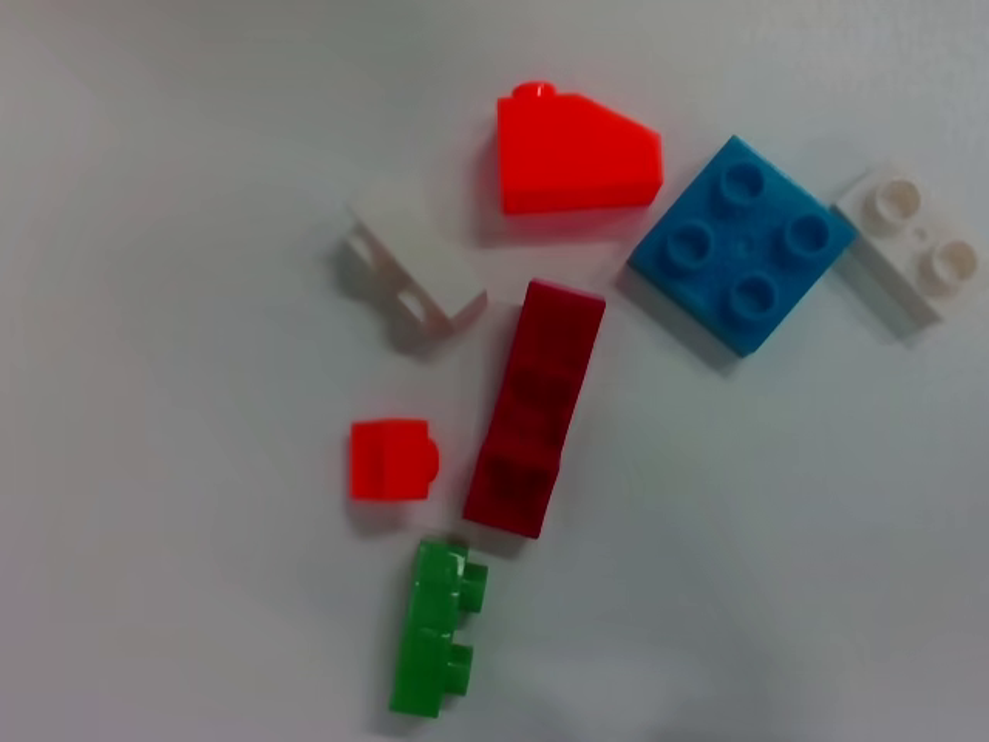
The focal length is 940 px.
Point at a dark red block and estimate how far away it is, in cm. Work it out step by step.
Pixel: (536, 410)
Edge pixels: (498, 529), (569, 290)
Span in the image = √((569 − 498)² + (529 − 290)²) = 249 px
Actual span ≈ 4.8 cm
Distance = focal length × actual span / span in the image = 940 × 4.8 / 249 = 18.1 cm
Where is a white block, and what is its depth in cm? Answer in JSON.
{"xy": [410, 279], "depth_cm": 18.2}
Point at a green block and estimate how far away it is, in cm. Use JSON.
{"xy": [435, 625], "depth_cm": 17.6}
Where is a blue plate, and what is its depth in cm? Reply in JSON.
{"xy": [739, 243], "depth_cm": 18.6}
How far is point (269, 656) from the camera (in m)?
0.189
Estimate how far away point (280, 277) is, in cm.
19.6
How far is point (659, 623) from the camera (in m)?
0.188
